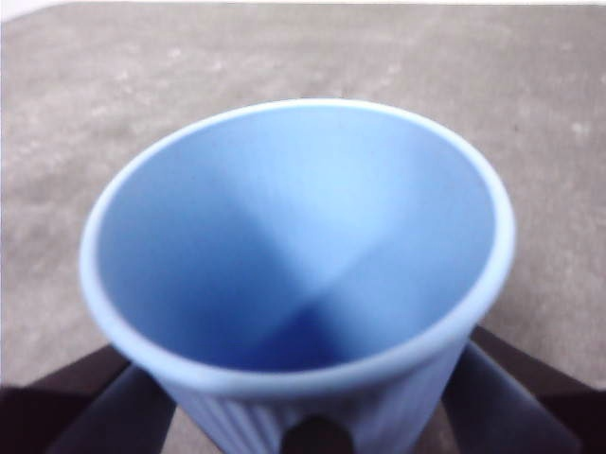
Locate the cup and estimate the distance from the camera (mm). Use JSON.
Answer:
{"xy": [304, 236], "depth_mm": 126}

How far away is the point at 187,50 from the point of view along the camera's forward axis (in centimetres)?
49.3

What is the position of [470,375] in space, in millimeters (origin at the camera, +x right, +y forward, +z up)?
(38, 101, -35)

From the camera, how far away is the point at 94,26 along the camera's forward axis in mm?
621

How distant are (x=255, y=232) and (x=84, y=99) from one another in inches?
14.75

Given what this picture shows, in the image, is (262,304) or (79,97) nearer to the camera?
(262,304)

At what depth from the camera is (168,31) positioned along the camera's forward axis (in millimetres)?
559

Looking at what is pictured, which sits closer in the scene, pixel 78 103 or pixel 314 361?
pixel 314 361

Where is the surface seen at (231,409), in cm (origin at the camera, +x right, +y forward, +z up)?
(-1.1, 6.0, -2.6)

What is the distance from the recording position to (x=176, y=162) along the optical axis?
3.92 inches

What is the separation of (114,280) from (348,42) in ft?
1.430

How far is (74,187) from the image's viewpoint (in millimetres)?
295

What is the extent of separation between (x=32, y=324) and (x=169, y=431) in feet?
0.322

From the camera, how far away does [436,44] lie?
0.421 m

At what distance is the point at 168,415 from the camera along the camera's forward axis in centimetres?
10.9

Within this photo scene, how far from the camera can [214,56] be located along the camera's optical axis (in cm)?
46.9

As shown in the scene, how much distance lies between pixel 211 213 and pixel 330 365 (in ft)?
0.235

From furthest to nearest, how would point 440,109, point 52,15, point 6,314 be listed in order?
1. point 52,15
2. point 440,109
3. point 6,314
